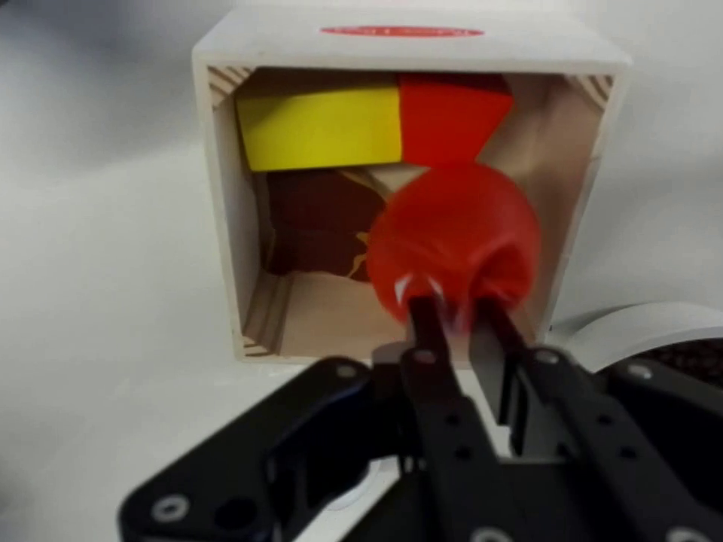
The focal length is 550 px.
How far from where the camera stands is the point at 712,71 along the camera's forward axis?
0.223 metres

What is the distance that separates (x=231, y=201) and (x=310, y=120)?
4.1 cm

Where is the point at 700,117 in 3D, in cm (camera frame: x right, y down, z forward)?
(14.1, -6.4, 23.5)

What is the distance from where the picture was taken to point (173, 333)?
31.0 centimetres

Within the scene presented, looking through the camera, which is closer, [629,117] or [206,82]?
[206,82]

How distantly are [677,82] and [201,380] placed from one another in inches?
11.33

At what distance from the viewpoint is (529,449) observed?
0.393 ft

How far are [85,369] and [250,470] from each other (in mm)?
281

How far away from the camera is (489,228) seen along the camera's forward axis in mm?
167

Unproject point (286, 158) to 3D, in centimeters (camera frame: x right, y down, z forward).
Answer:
(-2.8, -4.2, 20.7)

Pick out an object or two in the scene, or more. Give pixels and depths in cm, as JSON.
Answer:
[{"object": "red block", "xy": [452, 116], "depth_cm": 20.1}, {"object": "red ball", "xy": [456, 218], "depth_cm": 17.0}, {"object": "box", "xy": [286, 41], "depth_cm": 16.5}, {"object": "yellow block", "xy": [324, 128], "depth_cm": 20.0}]

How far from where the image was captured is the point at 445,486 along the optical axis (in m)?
0.079

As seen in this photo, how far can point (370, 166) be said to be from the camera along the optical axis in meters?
0.233

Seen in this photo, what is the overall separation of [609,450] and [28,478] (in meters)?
0.437

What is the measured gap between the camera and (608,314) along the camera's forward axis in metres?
0.300

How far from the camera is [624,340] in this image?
0.248 meters

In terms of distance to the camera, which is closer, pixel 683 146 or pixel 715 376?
pixel 683 146

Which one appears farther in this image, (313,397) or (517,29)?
(517,29)
